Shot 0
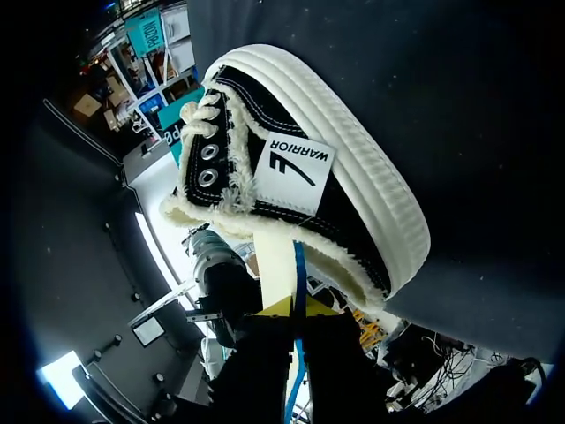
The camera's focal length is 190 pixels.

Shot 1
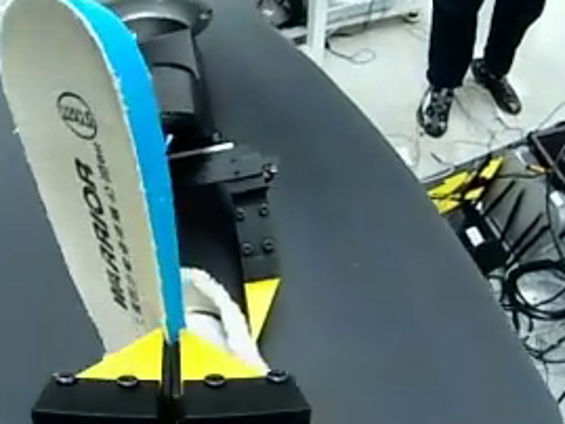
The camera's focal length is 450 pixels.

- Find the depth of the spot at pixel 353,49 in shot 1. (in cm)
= 173.8
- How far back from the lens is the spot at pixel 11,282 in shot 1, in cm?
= 27.0
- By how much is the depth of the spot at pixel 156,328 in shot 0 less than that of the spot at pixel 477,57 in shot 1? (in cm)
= 72.0
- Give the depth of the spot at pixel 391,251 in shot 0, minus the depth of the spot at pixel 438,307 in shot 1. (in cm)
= -19.7
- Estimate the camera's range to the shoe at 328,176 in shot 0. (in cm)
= 8.3
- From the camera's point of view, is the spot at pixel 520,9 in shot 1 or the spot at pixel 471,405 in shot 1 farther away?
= spot at pixel 520,9 in shot 1
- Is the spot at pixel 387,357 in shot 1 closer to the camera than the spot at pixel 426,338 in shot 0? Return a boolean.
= true
